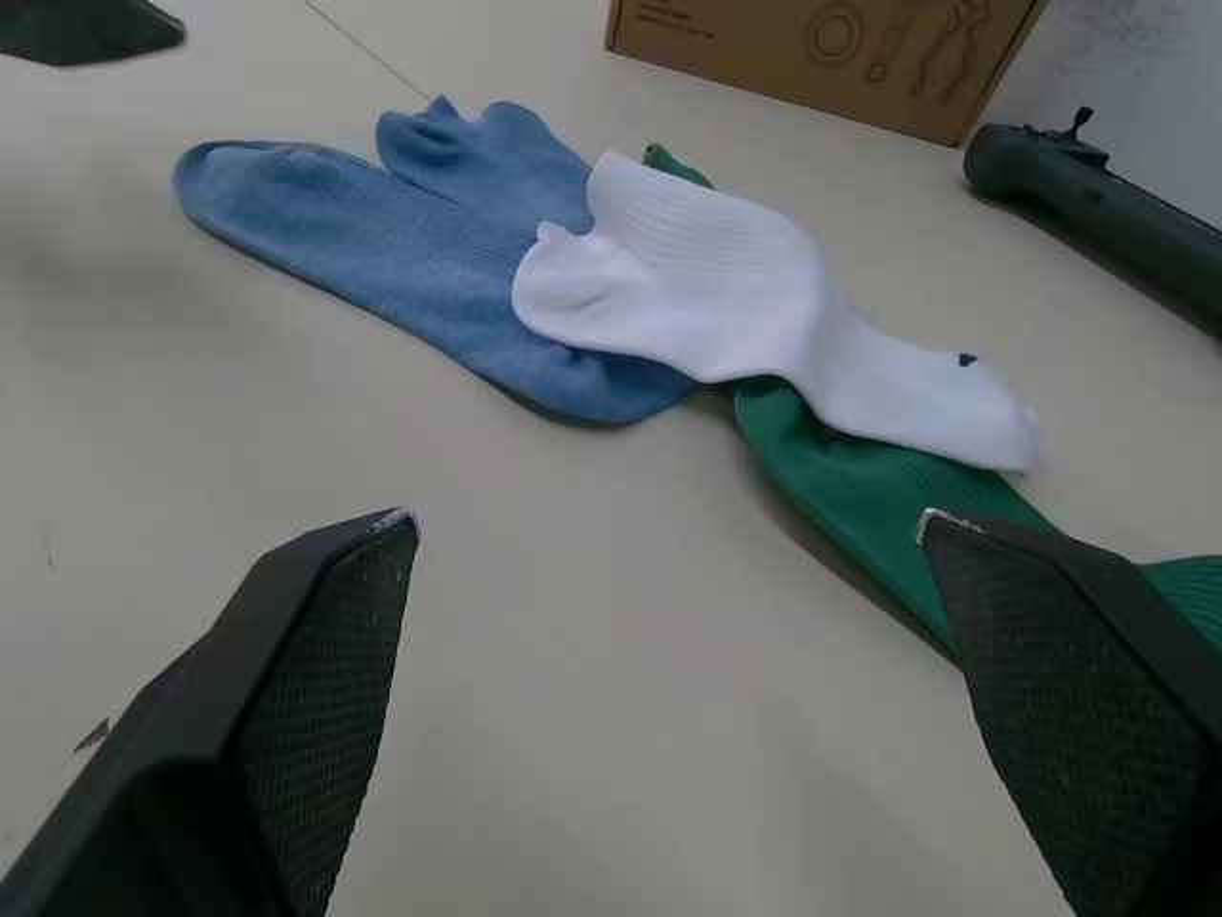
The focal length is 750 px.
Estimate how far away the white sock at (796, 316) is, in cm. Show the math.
True size ≈ 17.8 cm
Endpoints: (539, 231), (1010, 388)
Apparent size = √((1010 − 539)² + (388 − 231)²) = 496 px
Depth = focal length × true size ÷ apparent size = 750 × 17.8 ÷ 496 = 26.9 cm
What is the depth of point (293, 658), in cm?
6.3
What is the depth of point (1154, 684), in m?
0.060
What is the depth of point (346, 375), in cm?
22.9
